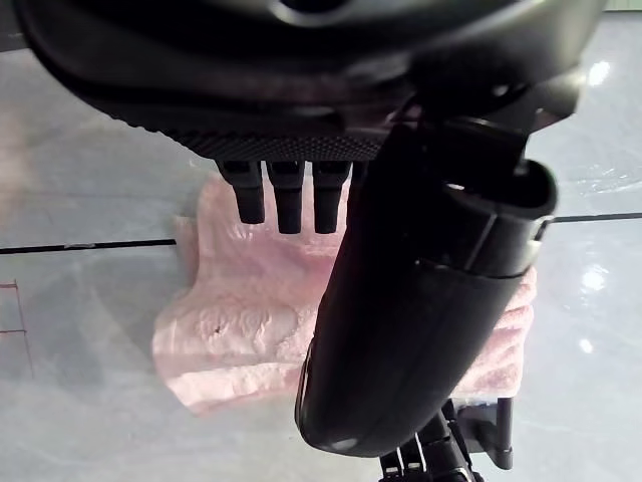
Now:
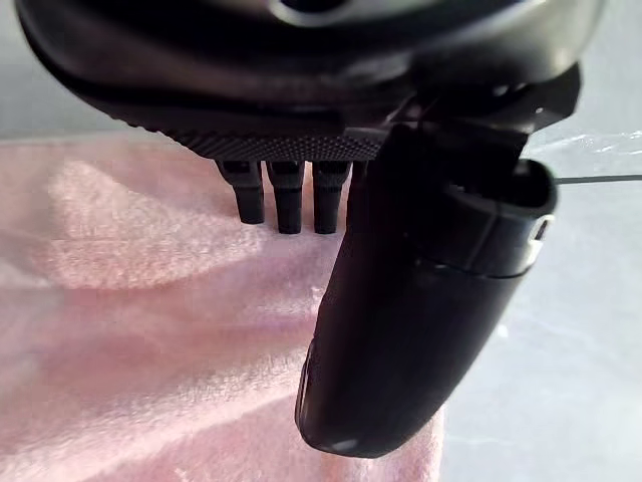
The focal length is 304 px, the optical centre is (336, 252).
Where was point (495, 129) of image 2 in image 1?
on the gripper
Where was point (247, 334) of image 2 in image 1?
hidden
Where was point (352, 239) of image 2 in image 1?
on the gripper
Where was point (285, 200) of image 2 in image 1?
on the gripper
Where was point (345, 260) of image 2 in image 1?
on the gripper
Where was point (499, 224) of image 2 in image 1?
on the gripper
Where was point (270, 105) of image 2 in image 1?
on the gripper
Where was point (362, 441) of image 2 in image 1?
on the gripper
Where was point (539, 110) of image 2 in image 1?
on the gripper
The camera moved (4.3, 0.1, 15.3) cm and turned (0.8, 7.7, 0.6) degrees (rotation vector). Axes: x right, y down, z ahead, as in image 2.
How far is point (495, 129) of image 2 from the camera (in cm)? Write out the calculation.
Same point in image 1: it moves with the camera, so can't triangulate
Depth ≈ 4.9 cm
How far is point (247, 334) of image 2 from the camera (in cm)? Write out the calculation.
Same point in image 1: hidden, so can't triangulate
Depth ≈ 14.3 cm
